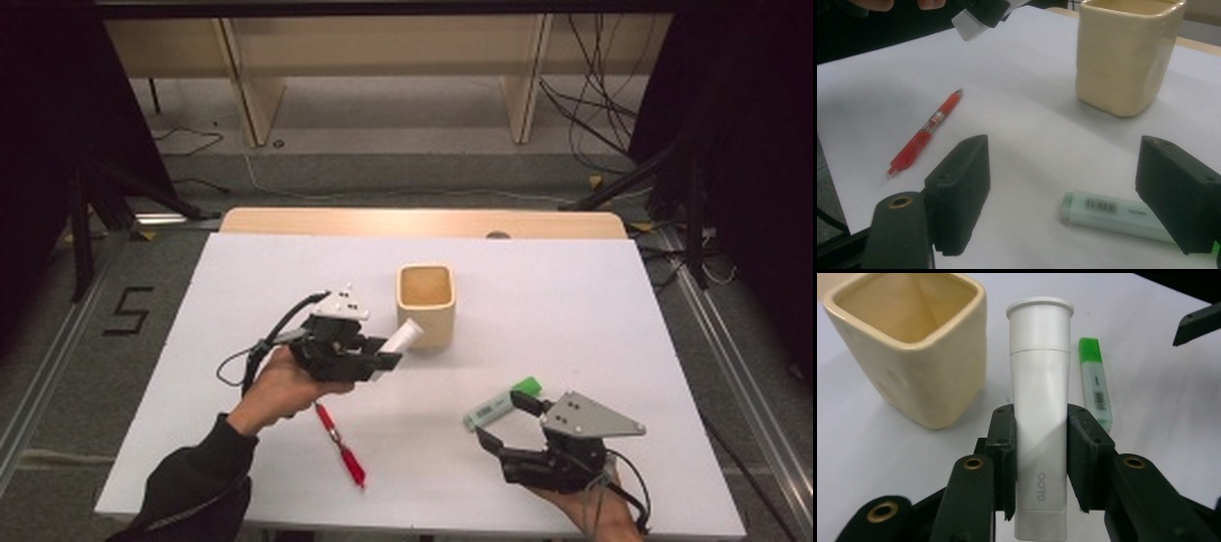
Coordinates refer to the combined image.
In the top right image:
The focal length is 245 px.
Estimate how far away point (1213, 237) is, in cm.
6.6
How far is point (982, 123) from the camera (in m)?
0.282
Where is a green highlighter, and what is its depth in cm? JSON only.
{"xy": [1112, 215], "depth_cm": 17.3}
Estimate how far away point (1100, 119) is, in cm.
27.9
